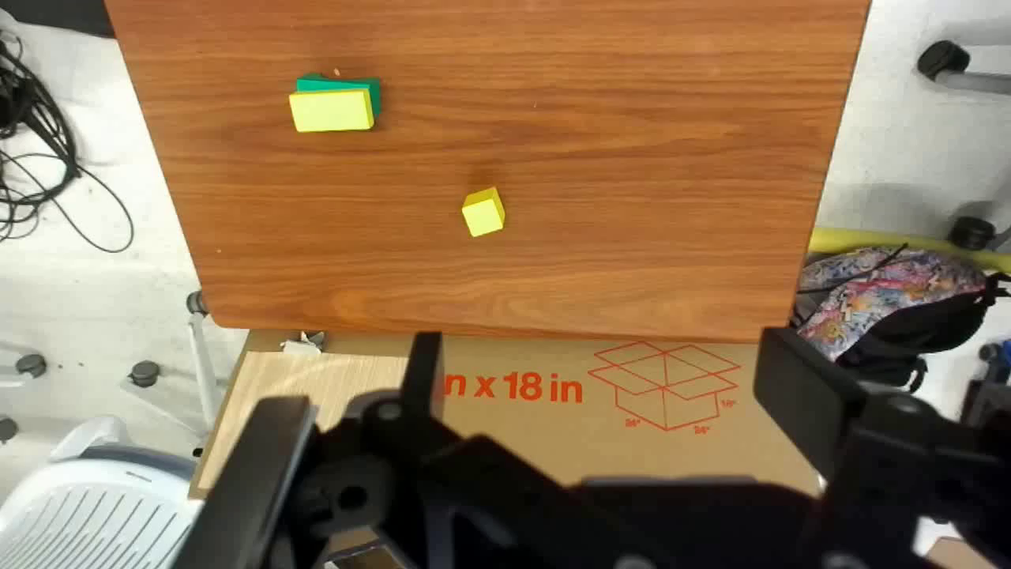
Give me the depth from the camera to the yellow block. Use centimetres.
45.1 cm
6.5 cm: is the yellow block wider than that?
No
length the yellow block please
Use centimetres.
6.3 cm
